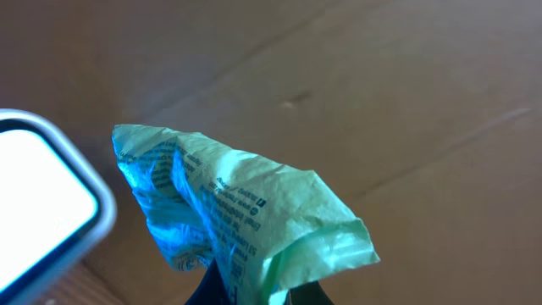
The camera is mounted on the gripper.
Which of these is closer to the viewer: pixel [311, 66] or pixel [103, 258]?
Pixel [311, 66]
How far off is pixel [229, 268] from pixel [176, 122]?
Approx. 0.152 m
What's the camera depth reading for pixel [176, 122]?
Approx. 0.200 m
How far from the camera would you say pixel [229, 268] is?
Approx. 0.069 m
what is distance between pixel [311, 66] and pixel [103, 258]
Approx. 0.233 m
Depth estimate for pixel [138, 20], please.
Approx. 0.179 m
Tell me the distance from the viewpoint to pixel [78, 185].
Approx. 0.154 m
please estimate depth for pixel [422, 117]
Approx. 0.206 m
